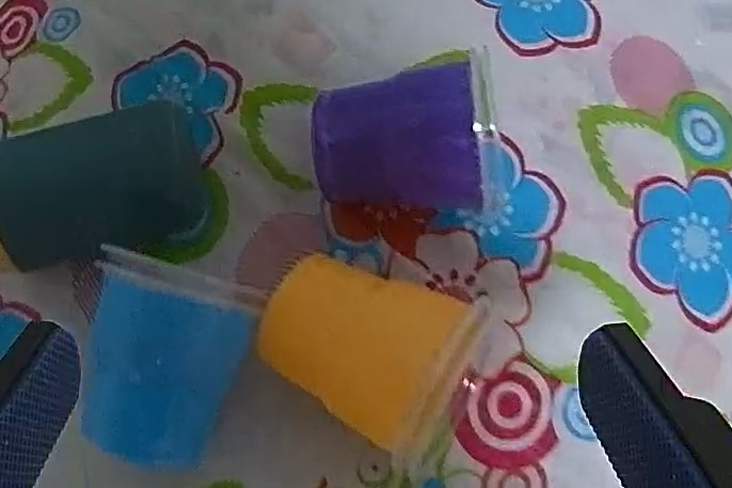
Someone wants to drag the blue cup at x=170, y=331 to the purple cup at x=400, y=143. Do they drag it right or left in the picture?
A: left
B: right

B

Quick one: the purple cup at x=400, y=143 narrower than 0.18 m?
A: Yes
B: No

A

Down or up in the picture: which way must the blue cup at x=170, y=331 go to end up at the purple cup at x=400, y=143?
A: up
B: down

A

